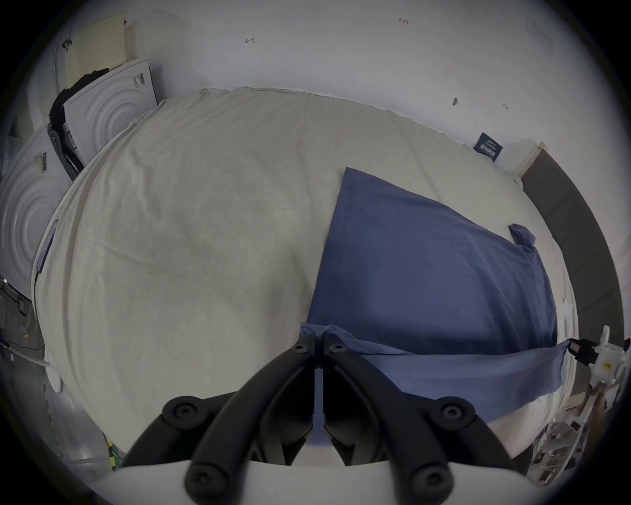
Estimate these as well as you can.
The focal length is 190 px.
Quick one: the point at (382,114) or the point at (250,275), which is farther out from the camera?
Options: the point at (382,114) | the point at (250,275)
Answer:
the point at (382,114)
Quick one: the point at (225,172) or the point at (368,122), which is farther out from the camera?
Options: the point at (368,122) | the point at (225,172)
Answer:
the point at (368,122)
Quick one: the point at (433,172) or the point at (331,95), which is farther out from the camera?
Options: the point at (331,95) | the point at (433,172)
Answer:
the point at (331,95)
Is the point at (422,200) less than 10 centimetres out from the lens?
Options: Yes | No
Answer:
No
